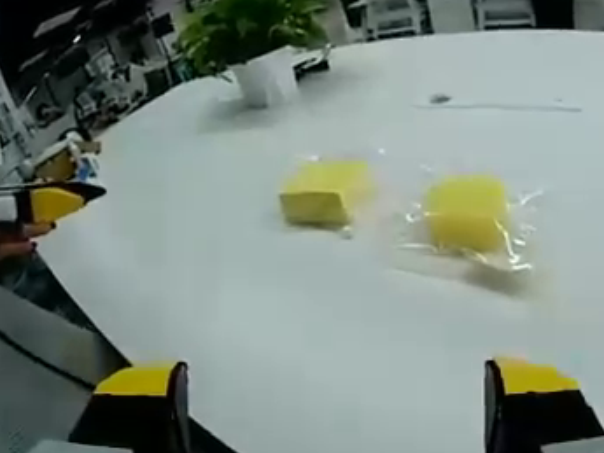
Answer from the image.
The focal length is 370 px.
### If the camera were focused on the potted plant, would switching to the smaller yellow block seen at (323,193) mean focusing nearer?
yes

### Which is safer from a crop that removes the top part of the photo, the smaller yellow block seen at (323,193) or the potted plant?
the smaller yellow block

